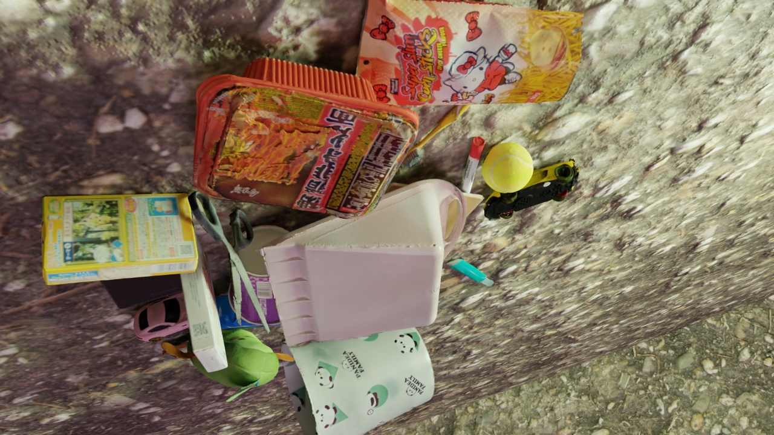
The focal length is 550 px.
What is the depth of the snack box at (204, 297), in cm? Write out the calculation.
Edge pixels: (196, 239), (220, 370)
True span ≈ 16.0 cm
Span in the image = sqrt((220 - 196)^2 + (370 - 239)^2) = 133 px
Distance from the camera = focal length * true span / span in the image = 550 * 16.0 / 133 = 66.2 cm
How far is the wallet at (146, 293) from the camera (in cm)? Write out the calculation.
Edge pixels: (108, 294), (182, 286)
True span ≈ 9.6 cm
Span in the image = sqrt((182 - 108)^2 + (294 - 286)^2) = 74 px
Distance from the camera = focal length * true span / span in the image = 550 * 9.6 / 74 = 71.4 cm
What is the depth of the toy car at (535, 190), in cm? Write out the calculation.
Edge pixels: (483, 207), (578, 175)
True span ≈ 14.8 cm
Span in the image = sqrt((578 - 483)^2 + (207 - 175)^2) = 100 px
Distance from the camera = focal length * true span / span in the image = 550 * 14.8 / 100 = 81.4 cm
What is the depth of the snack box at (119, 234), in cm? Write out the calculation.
Edge pixels: (42, 240), (195, 234)
True span ≈ 15.7 cm
Span in the image = sqrt((195 - 42)^2 + (240 - 234)^2) = 153 px
Distance from the camera = focal length * true span / span in the image = 550 * 15.7 / 153 = 56.4 cm
